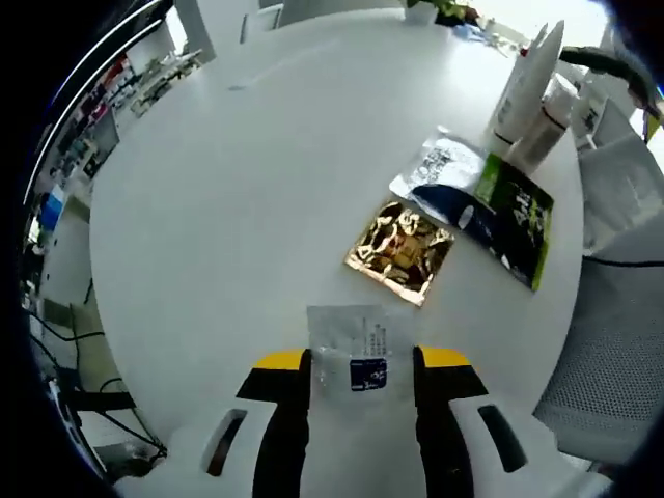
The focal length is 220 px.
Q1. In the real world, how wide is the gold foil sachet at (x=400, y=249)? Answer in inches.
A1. 2.4 in or so.

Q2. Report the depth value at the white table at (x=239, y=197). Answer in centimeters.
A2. Maybe 18.2 cm.

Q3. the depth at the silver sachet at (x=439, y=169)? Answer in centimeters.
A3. I'd estimate 17.9 cm.

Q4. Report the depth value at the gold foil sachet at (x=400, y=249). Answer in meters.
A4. About 0.157 m from the camera.

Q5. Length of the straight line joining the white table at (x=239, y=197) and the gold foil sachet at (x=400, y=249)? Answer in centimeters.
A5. I'd say 15.3 cm.

